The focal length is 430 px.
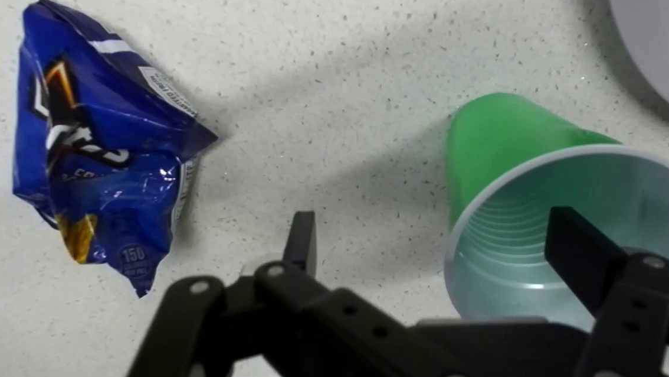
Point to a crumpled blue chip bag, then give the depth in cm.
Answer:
(104,141), 21.9 cm

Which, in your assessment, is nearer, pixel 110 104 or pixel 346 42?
pixel 110 104

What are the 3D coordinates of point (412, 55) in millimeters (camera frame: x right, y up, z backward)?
(43, 74, -236)

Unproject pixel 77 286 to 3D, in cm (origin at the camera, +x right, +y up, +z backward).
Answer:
(-19.9, -7.6, -34.4)

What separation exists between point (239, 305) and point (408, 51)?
17.6 centimetres

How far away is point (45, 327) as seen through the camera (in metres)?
0.369

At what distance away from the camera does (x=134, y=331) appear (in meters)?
0.363

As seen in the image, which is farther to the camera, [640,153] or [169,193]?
[169,193]

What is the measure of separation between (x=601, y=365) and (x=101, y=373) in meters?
0.428

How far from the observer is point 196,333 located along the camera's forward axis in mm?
91

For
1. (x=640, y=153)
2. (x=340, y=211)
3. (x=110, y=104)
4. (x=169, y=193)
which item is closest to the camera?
(x=640, y=153)

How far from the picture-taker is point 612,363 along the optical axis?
0.072 m

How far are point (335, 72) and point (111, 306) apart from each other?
261 millimetres

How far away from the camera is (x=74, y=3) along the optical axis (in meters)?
0.240

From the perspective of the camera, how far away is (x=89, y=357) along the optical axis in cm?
38.3

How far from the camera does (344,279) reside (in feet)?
1.039

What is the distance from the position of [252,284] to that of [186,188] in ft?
0.573

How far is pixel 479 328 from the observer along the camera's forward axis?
0.300 ft
